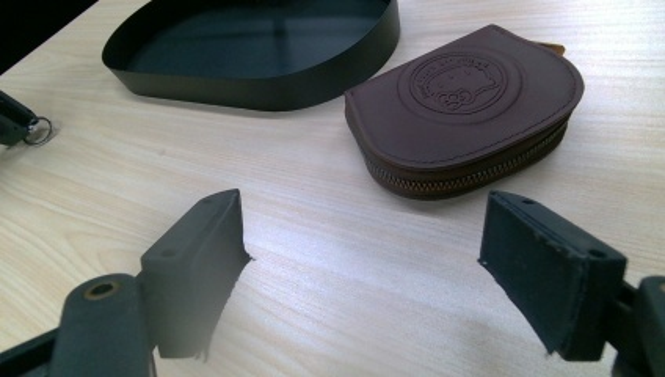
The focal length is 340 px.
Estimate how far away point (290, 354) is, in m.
0.14
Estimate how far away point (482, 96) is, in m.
0.17
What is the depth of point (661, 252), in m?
0.13
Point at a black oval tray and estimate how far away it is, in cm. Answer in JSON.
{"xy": [273, 55], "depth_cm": 28.6}
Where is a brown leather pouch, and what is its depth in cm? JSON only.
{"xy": [458, 118], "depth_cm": 16.1}
